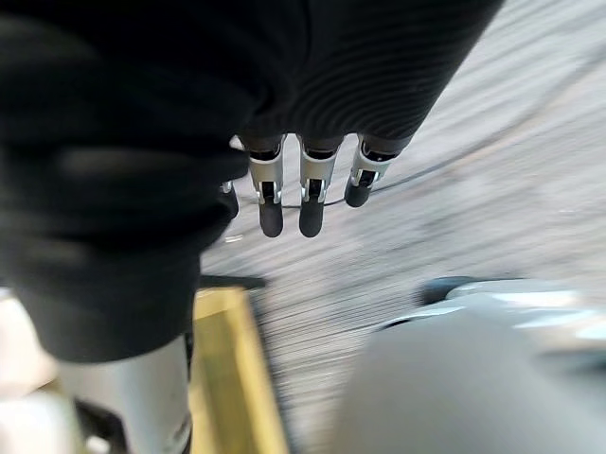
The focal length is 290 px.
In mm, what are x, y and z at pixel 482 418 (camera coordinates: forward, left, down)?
(144, -96, 92)

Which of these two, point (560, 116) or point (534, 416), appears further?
point (560, 116)

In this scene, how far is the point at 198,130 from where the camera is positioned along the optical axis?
0.046m

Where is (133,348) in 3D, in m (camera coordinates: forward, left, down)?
(0.055, 0.031, 0.021)

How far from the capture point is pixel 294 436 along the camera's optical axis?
22.99 inches

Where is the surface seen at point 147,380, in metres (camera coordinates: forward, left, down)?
(0.059, 0.031, 0.029)

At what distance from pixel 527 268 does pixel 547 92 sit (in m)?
0.298

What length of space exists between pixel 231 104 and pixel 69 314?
0.045 meters

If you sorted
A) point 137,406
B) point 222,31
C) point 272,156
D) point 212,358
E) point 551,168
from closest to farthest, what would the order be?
1. point 222,31
2. point 137,406
3. point 272,156
4. point 551,168
5. point 212,358

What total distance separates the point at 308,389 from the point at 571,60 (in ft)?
2.486

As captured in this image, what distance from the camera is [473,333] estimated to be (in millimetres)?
196

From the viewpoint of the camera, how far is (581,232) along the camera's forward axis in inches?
16.91

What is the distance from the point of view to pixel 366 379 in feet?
0.511

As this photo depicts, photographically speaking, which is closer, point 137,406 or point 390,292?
point 137,406

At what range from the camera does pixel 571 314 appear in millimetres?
185

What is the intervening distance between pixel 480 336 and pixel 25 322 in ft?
1.174

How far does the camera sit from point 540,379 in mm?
147

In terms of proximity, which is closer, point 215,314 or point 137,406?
point 137,406

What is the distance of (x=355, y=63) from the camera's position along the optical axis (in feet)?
0.174

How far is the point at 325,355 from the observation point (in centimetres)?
57.6

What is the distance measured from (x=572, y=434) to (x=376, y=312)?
42.9 centimetres

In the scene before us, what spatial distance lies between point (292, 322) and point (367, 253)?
8.59 inches

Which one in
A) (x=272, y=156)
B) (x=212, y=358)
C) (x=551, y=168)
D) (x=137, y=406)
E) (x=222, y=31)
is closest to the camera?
(x=222, y=31)
